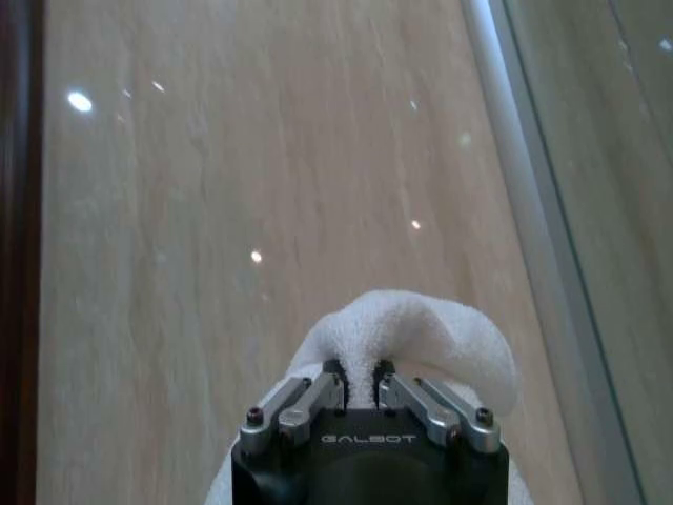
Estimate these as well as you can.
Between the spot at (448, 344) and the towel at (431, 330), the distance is 0.5 in.
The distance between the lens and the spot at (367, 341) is 8.0 in.
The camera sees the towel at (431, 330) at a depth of 8.6 in.
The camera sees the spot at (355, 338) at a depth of 8.0 in.
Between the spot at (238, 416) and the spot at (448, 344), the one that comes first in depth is the spot at (448, 344).
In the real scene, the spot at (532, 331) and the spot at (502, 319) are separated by 1.3 in, point to point.
